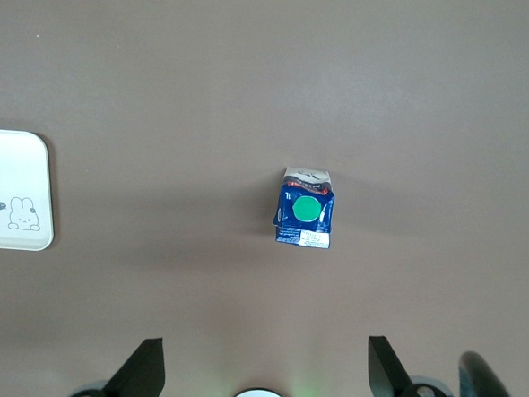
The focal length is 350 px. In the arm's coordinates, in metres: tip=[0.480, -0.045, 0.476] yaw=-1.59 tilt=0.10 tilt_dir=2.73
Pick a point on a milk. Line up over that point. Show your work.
Milk: pixel (304, 211)
Spot straight below the gripper: (286, 216)
Gap right in the picture ≈ 0.023 m
Gap up in the picture ≈ 0.007 m
Picture right, in the arm's axes = (cos(yaw), sin(yaw)) = (cos(-1.59), sin(-1.59)) = (-0.019, -1.000)
Picture up, in the arm's axes = (-sin(yaw), cos(yaw)) = (1.000, -0.019)
Move = gap right · picture right + gap up · picture up = 0.023 · (-0.019, -1.000) + 0.007 · (1.000, -0.019) = (0.007, -0.023) m
Target = tip + move = (0.480, -0.045) + (0.007, -0.023) = (0.487, -0.068) m
Length of the move = √(0.007² + (-0.023)²) = 0.024 m
Lined up already (within 0.02 m)? 0.024 ≥ 0.02, so no
